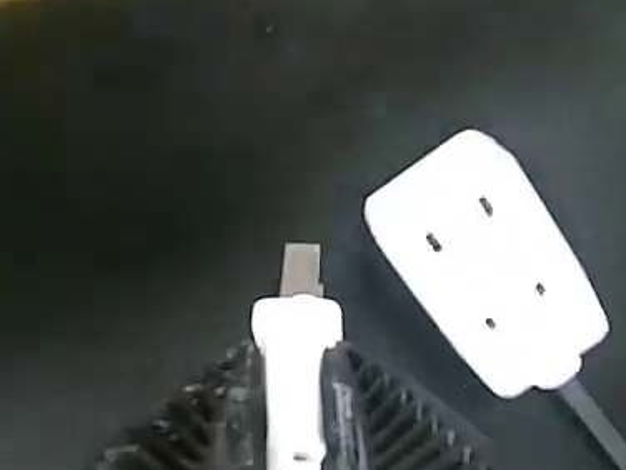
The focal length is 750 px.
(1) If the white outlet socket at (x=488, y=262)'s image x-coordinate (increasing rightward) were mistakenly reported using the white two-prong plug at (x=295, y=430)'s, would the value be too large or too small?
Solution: too small
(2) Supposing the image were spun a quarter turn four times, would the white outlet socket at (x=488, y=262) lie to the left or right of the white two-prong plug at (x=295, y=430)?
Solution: right
